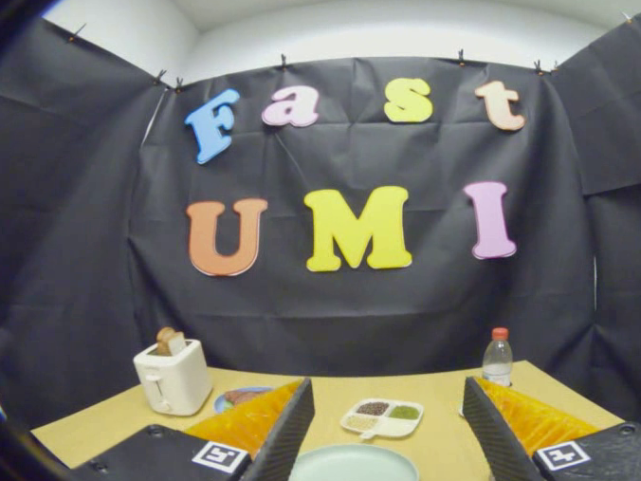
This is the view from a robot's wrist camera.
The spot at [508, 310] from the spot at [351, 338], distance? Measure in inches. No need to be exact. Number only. 23
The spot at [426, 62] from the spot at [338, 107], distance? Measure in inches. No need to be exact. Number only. 19
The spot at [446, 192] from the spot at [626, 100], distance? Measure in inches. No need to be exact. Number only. 34
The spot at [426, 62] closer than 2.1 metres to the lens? Yes
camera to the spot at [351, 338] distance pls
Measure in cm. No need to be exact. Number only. 97
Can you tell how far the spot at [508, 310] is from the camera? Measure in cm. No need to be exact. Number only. 92
